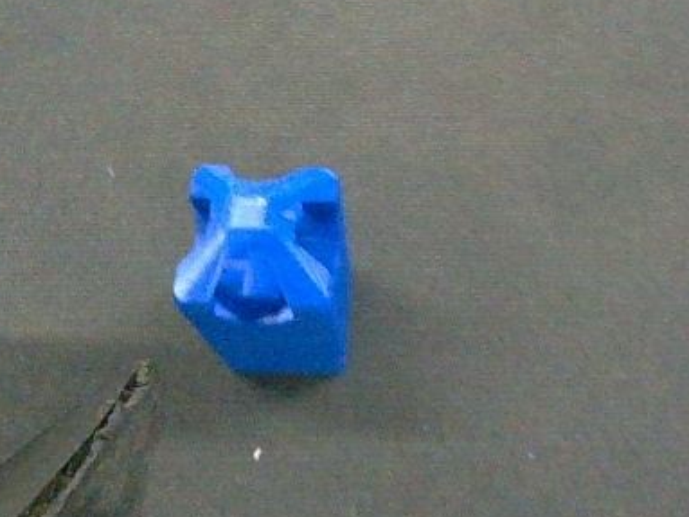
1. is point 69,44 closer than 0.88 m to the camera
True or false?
true
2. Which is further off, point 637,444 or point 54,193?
Comparing point 54,193 and point 637,444, the more distant object is point 54,193.
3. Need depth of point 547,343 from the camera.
Along the camera's viewing axis, point 547,343 is 0.278 m out.
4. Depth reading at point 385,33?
Point 385,33 appears at a camera distance of 0.352 m.
